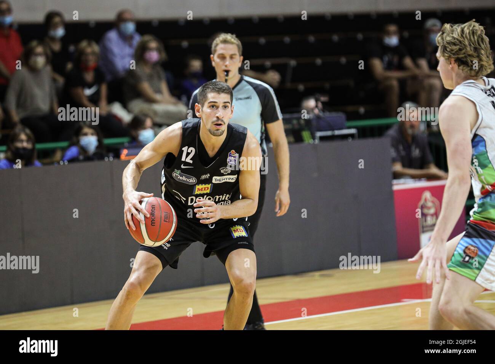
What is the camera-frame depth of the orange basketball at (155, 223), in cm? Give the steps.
Edges: (152, 196), (152, 246)
True size across the line of sight ≈ 30.9 cm
Size in pixels = 246 − 196 = 50 px
Focal length ≈ 700 px
Depth = focal length × true size / size in pixels = 700 × 30.9 / 50 = 432.6 cm
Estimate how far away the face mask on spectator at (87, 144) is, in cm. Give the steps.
Edges: (79, 143), (98, 143)
True size across the line of sight ≈ 22.4 cm
Size in pixels = 98 − 79 = 19 px
Depth = focal length × true size / size in pixels = 700 × 22.4 / 19 = 825.3 cm
